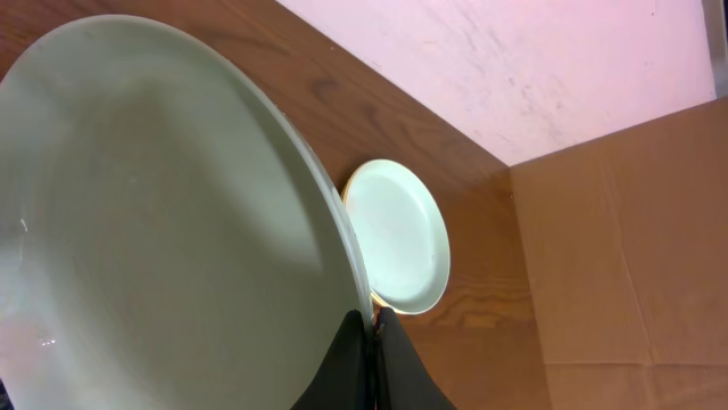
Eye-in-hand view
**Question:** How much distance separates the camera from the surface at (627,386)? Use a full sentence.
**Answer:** The distance from the camera to the surface at (627,386) comes out to 595 millimetres.

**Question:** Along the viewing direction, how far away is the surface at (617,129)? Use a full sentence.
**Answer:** The camera is separated from the surface at (617,129) by 694 millimetres.

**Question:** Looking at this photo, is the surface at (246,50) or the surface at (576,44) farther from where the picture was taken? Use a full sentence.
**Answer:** From the camera's viewpoint, the farther of the surface at (246,50) and the surface at (576,44) is the surface at (576,44).

